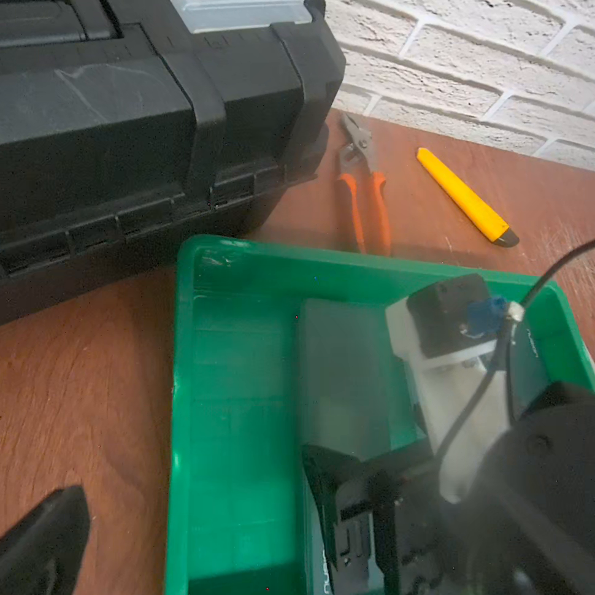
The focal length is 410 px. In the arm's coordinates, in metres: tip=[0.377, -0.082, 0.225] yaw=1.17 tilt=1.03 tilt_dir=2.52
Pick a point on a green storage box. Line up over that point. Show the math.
Green storage box: at (243, 283)
Going straight down, the gripper lands at: (187, 511)
Gap right in the image ≈ 0.033 m
Gap up in the image ≈ 0.150 m
Image right, in the arm's axes = (cos(yaw), sin(yaw)) = (cos(1.17), sin(1.17)) = (0.390, 0.921)
Image up, in the arm's axes = (-sin(yaw), cos(yaw)) = (-0.921, 0.390)
Move = gap right × image right + gap up × image up = 0.033 × (0.390, 0.921) + 0.150 × (-0.921, 0.390) = (-0.125, 0.089) m
Target = tip + move = (0.377, -0.082) + (-0.125, 0.089) = (0.252, 0.007) m
Length of the move = √((-0.125)² + 0.089²) = 0.153 m
Already lined up (within 0.02 m)? 0.153 ≥ 0.02, so no
